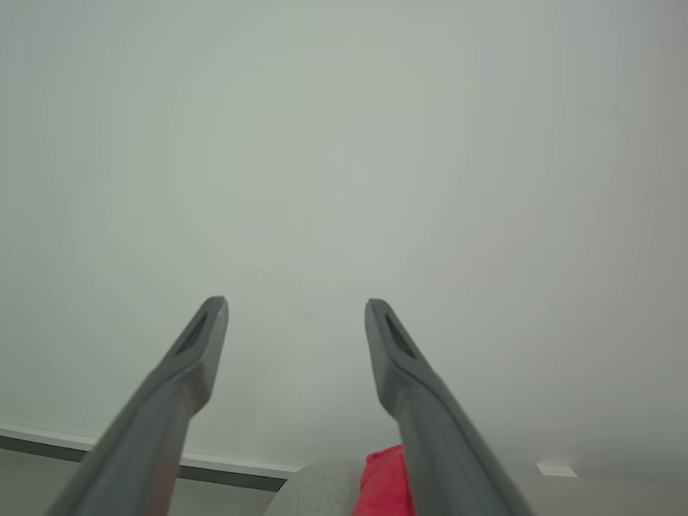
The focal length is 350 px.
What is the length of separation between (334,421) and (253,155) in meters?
0.512

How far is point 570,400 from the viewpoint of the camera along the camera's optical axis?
67.1 cm

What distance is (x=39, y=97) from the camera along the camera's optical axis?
495 millimetres

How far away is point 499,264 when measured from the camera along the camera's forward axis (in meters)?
0.599

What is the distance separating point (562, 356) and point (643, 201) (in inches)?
10.93

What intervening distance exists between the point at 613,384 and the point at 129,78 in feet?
3.158

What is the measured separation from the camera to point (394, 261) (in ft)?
1.936

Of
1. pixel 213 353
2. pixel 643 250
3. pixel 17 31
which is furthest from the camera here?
pixel 643 250

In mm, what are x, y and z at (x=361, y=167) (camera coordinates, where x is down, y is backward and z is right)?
(-137, -551, 24)

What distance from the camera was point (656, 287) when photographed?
0.617m

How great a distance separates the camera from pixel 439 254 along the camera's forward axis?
0.591 meters

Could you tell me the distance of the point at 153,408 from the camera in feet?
0.211

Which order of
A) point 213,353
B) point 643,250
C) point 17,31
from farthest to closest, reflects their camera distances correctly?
point 643,250 > point 17,31 > point 213,353

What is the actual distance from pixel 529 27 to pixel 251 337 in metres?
0.625

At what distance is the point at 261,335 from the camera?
61.4 cm

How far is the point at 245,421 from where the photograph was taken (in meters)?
0.660

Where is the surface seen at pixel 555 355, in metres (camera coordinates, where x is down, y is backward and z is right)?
(0.173, -0.645, 0.370)

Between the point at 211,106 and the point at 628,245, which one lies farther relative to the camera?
the point at 628,245

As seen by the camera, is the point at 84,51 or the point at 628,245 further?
the point at 628,245

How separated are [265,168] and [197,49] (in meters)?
0.188

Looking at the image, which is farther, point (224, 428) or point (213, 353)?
point (224, 428)

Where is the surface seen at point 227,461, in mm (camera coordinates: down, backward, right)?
(429, -684, -245)

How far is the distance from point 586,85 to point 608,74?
0.104ft
